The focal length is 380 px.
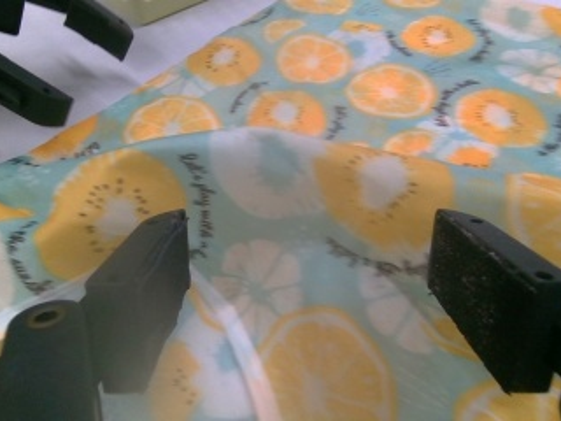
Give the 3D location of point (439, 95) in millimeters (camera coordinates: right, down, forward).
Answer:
(93, -67, 223)

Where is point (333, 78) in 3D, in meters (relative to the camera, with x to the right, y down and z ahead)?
(0.033, -0.083, 0.238)

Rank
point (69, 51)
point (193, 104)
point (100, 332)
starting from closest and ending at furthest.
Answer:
1. point (100, 332)
2. point (193, 104)
3. point (69, 51)

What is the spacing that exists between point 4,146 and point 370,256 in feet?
0.740

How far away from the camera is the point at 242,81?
24.5 centimetres

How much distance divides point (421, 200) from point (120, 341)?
103 mm

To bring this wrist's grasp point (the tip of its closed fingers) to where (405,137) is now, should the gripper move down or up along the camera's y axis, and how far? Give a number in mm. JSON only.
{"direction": "up", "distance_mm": 45}

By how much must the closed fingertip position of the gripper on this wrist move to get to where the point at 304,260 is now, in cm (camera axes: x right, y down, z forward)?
(0.1, 1.2, 2.9)

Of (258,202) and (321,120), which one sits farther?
(321,120)

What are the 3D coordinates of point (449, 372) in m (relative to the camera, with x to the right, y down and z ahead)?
(0.056, 0.054, 0.127)

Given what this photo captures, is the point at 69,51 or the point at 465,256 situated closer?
the point at 465,256

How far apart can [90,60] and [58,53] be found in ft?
0.107

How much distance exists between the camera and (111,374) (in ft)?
0.221

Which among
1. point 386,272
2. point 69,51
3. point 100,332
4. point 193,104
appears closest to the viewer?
point 100,332

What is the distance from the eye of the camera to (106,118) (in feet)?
0.741

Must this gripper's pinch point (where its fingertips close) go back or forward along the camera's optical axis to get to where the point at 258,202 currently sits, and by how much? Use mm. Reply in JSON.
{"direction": "forward", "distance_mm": 30}

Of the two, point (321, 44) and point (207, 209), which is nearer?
point (207, 209)

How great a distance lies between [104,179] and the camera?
0.481ft

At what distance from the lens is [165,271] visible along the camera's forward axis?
0.265ft

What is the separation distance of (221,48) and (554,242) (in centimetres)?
22.7

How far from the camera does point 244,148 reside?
142mm

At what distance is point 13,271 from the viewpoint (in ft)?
0.454

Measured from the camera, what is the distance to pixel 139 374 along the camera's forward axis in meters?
0.068

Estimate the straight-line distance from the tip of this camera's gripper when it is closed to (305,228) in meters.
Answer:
0.034

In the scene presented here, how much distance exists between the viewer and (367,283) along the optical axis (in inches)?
5.25

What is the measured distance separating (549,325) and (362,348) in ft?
0.246
